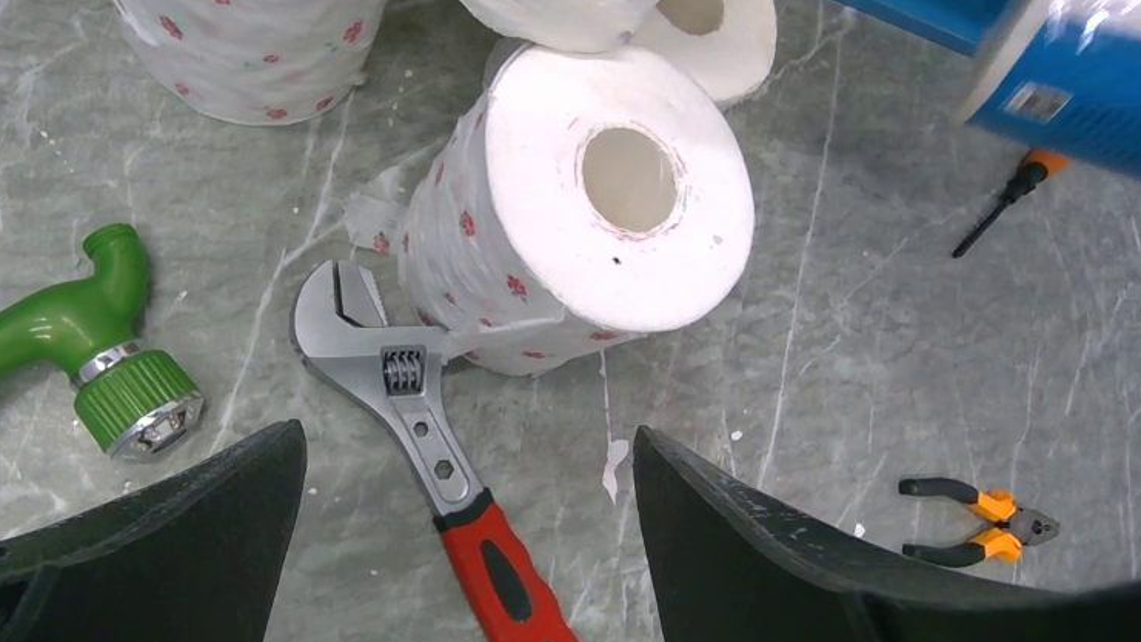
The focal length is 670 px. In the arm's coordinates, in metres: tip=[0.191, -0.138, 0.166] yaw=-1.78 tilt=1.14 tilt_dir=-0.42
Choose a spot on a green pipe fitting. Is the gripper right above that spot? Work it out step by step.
Green pipe fitting: at (66, 327)
Spot straight below the gripper: (331, 467)
Gap right in the picture: about -0.103 m
Gap up in the picture: about 0.046 m
Picture right, in the arm's axes = (cos(yaw), sin(yaw)) = (cos(-1.78), sin(-1.78)) = (-0.208, -0.978)
Picture up, in the arm's axes = (-sin(yaw), cos(yaw)) = (0.978, -0.208)
Move = gap right * picture right + gap up * picture up = -0.103 * (-0.208, -0.978) + 0.046 * (0.978, -0.208) = (0.066, 0.091) m
Target = tip + move = (0.191, -0.138) + (0.066, 0.091) = (0.257, -0.047) m
Distance to move = sqrt(0.066^2 + 0.091^2) = 0.112 m
Lined up (within 0.02 m)? 0.112 >= 0.02, so no
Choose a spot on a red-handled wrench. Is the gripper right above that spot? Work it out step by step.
Red-handled wrench: at (379, 361)
Spot straight below the gripper: (331, 467)
Gap right in the picture: about 0.015 m
Gap up in the picture: about 0.046 m
Picture right, in the arm's axes = (cos(yaw), sin(yaw)) = (cos(-1.78), sin(-1.78)) = (-0.208, -0.978)
Picture up, in the arm's axes = (-sin(yaw), cos(yaw)) = (0.978, -0.208)
Move = gap right * picture right + gap up * picture up = 0.015 * (-0.208, -0.978) + 0.046 * (0.978, -0.208) = (0.042, -0.024) m
Target = tip + move = (0.191, -0.138) + (0.042, -0.024) = (0.233, -0.162) m
Distance to move = sqrt(0.042^2 + (-0.024)^2) = 0.048 m
Lined up (within 0.02 m)? 0.048 >= 0.02, so no
